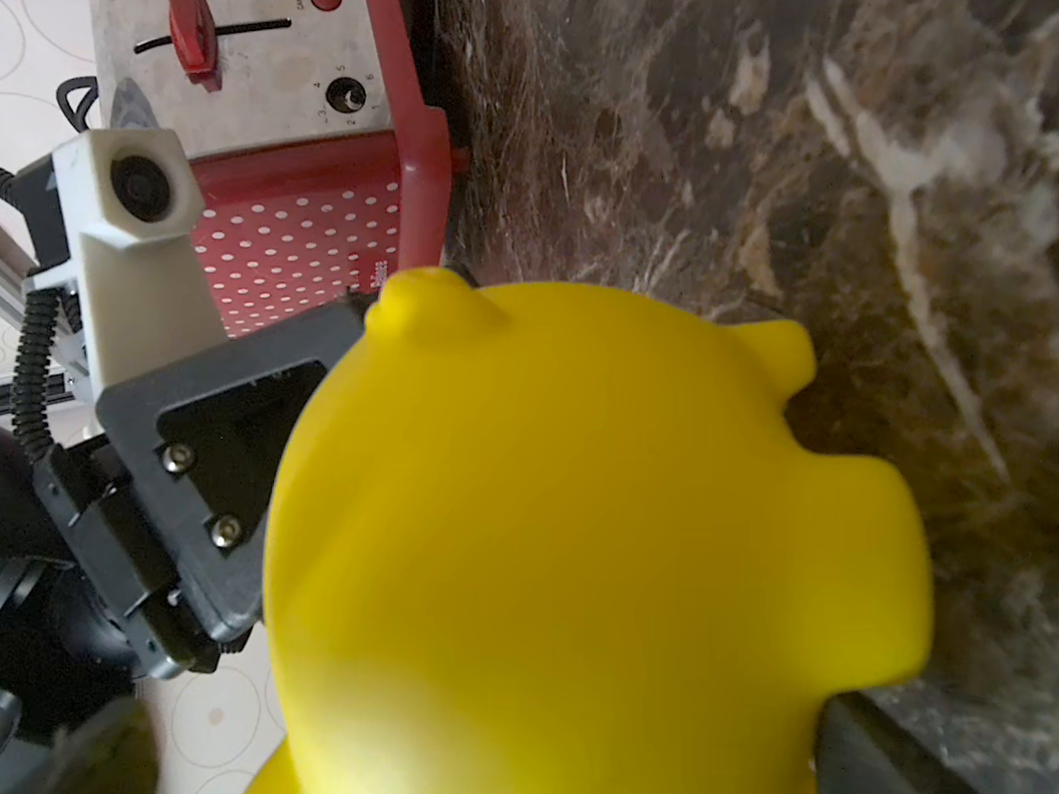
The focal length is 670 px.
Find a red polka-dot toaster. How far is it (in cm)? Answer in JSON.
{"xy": [250, 30], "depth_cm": 35.1}
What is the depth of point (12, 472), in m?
0.226
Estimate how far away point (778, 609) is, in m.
0.090
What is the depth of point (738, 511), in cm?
9.4
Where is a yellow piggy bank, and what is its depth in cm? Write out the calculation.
Pixel: (584, 589)
Endpoints: (265, 588), (918, 668)
Size in the image = √((918 − 265)² + (668 − 588)²) = 658 px
True size ≈ 9.2 cm
Distance = focal length × true size / size in the image = 670 × 9.2 / 658 = 9.4 cm
